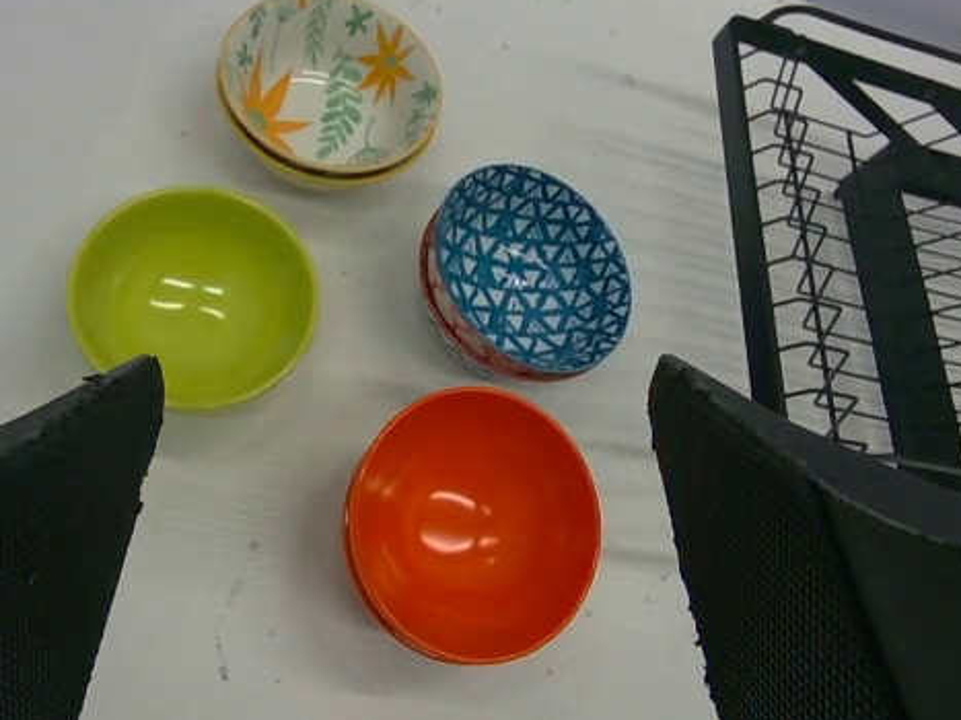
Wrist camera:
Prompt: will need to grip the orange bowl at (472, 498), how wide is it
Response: 11.3 cm

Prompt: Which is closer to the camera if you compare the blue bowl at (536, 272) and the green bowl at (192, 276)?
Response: the green bowl

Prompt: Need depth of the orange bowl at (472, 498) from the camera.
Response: 37.9 cm

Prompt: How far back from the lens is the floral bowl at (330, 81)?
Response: 48.2 cm

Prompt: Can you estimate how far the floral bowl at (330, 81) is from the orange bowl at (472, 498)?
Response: 25.8 cm

